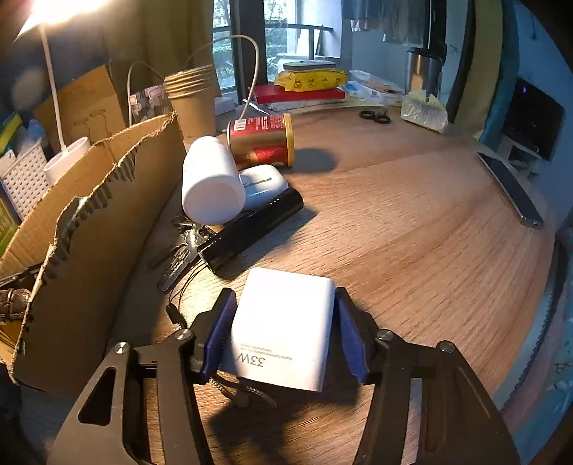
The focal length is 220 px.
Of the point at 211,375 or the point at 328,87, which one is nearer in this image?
the point at 211,375

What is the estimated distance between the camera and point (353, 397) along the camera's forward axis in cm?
8.8

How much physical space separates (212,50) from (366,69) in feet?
7.580

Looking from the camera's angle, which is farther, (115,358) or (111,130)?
(111,130)

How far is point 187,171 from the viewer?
0.455 ft

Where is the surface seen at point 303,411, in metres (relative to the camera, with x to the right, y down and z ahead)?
(0.009, 0.091, 0.085)

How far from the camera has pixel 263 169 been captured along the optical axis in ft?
0.626

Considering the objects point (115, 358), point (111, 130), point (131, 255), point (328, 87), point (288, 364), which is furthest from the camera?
point (328, 87)

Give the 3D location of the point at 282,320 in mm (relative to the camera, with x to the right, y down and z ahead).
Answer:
(-2, 38, 91)

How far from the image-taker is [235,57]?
448 millimetres

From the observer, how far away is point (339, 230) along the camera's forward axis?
167 millimetres

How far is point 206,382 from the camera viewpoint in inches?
2.40

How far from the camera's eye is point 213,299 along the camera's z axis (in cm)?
13.0

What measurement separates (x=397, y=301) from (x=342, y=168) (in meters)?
0.153

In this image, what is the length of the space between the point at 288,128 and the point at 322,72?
272mm

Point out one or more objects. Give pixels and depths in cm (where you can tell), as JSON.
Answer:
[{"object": "box wall", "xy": [93, 222]}, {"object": "black flashlight", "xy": [250, 229], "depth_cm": 15.1}, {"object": "white bottle", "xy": [211, 179], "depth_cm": 12.6}, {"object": "white case", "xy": [263, 184], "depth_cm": 17.7}, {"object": "phone", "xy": [509, 189]}]

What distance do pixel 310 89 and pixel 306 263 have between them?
0.366m

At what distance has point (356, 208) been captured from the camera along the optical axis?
0.602ft
